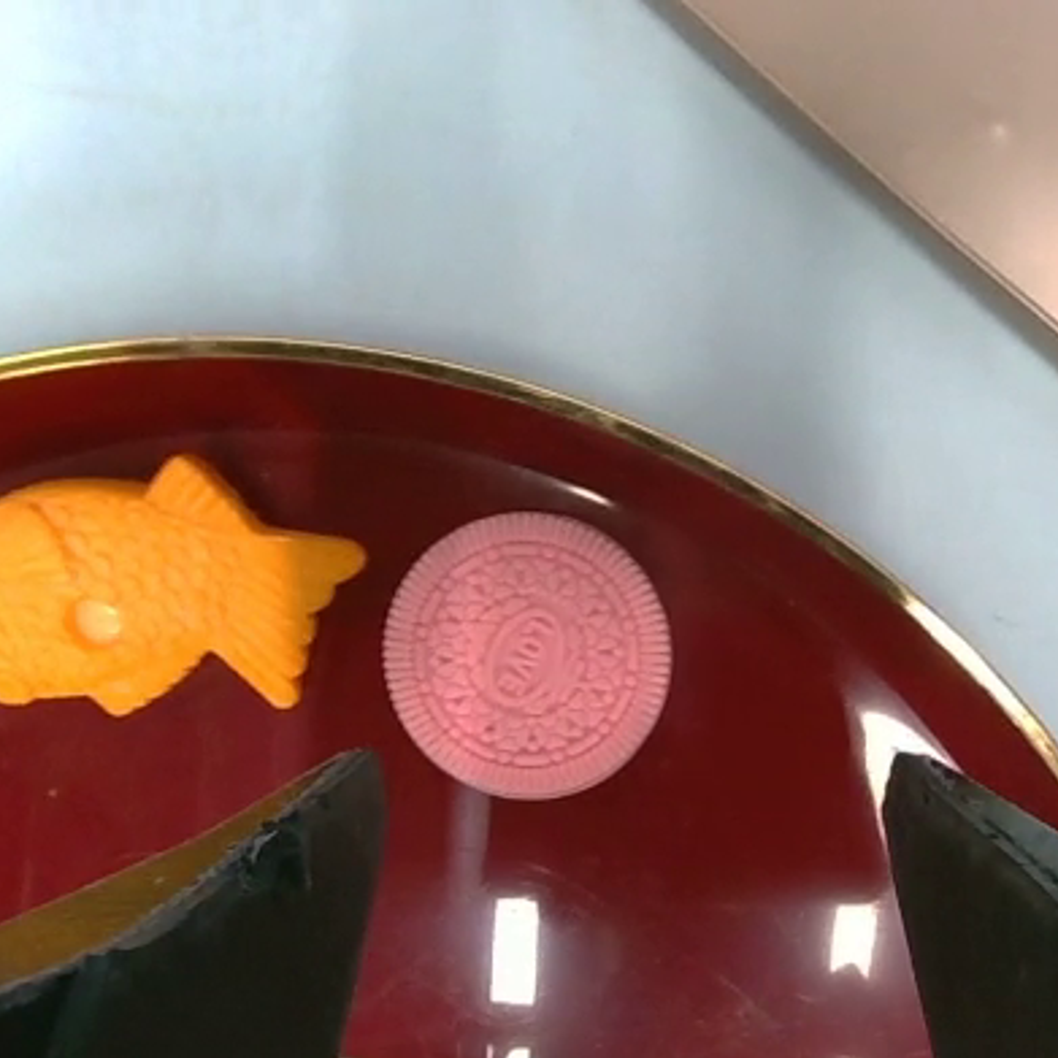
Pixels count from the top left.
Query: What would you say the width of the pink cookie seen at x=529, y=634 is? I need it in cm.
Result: Approximately 4.4 centimetres
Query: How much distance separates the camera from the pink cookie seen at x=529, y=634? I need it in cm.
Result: Approximately 16.4 centimetres
